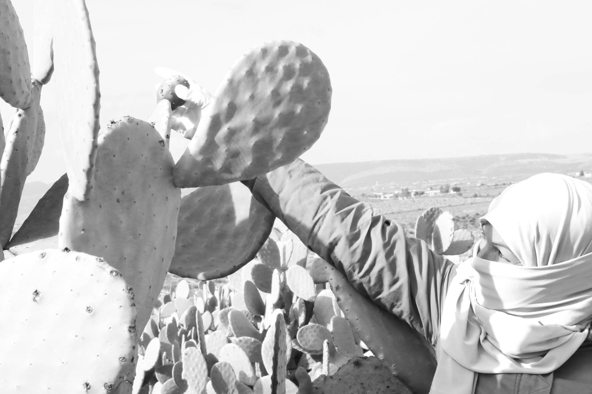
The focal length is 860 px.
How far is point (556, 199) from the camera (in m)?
1.455
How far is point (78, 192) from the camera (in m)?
1.321
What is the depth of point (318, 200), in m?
1.698
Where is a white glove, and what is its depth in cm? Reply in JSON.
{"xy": [190, 106], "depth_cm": 167.8}
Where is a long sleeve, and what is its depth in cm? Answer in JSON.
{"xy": [360, 244], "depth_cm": 166.9}
